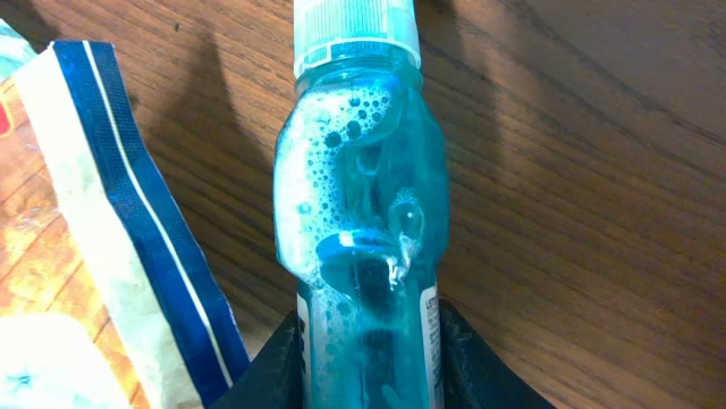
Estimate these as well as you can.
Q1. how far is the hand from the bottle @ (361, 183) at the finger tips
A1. About 1.7 in.

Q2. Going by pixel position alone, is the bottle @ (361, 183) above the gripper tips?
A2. Yes.

